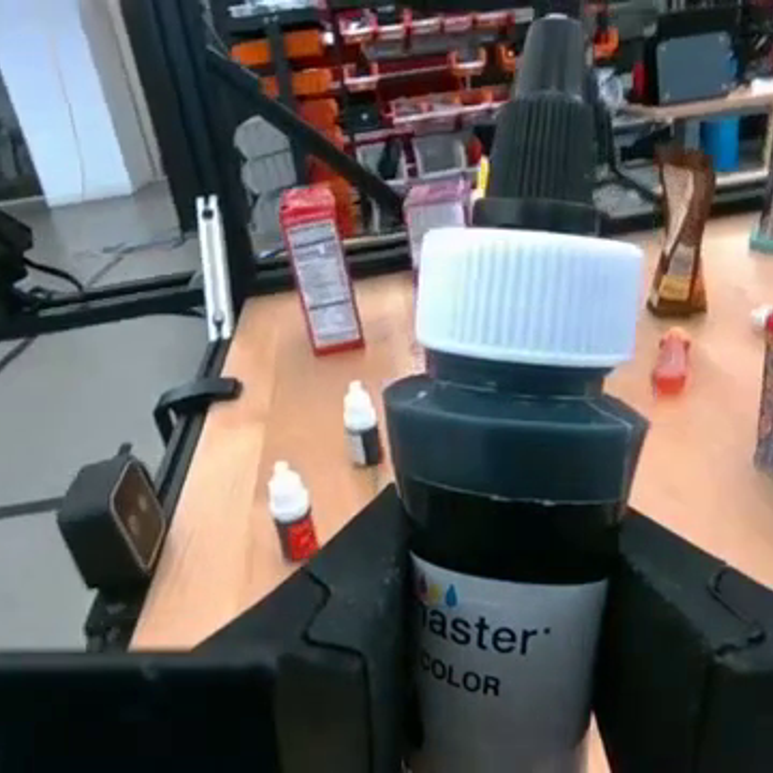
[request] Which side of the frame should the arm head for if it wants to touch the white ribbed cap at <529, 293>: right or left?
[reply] Right
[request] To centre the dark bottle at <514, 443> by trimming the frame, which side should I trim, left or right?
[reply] Left
